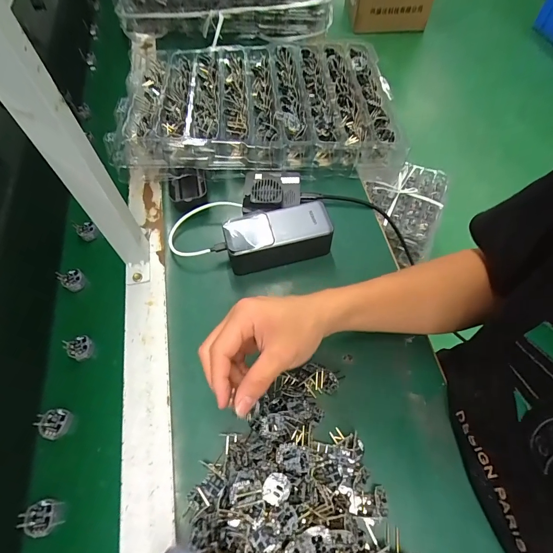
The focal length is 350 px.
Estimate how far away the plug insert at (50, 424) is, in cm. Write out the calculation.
Opposite edges: (32, 424), (72, 424)
True size ≈ 4.2 cm
Size in the image = 72 − 32 = 40 px
Depth = focal length × true size ÷ size in the image = 350 × 4.2 ÷ 40 = 36.8 cm
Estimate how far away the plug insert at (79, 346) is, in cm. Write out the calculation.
Opposite edges: (65, 352), (93, 344)
True size ≈ 3.4 cm
Size in the image = √((93 − 65)² + (352 − 344)²) = 29 px
Depth = focal length × true size ÷ size in the image = 350 × 3.4 ÷ 29 = 41.0 cm
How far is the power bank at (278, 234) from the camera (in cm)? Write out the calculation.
Opposite edges: (226, 250), (332, 224)
True size ≈ 13.8 cm
Size in the image = √((332 − 226)² + (250 − 224)²) = 109 px
Depth = focal length × true size ÷ size in the image = 350 × 13.8 ÷ 109 = 44.3 cm
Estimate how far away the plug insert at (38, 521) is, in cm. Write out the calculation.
Opposite edges: (24, 533), (63, 502)
True size ≈ 4.8 cm
Size in the image = √((63 − 24)² + (533 − 502)²) = 50 px
Depth = focal length × true size ÷ size in the image = 350 × 4.8 ÷ 50 = 33.6 cm
